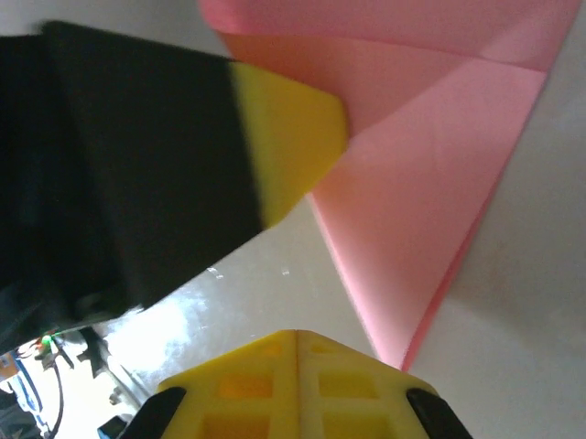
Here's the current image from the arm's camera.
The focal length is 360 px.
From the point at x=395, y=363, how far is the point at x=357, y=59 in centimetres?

9.6cm

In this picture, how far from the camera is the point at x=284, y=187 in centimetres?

8.2cm

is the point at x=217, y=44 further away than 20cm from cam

No

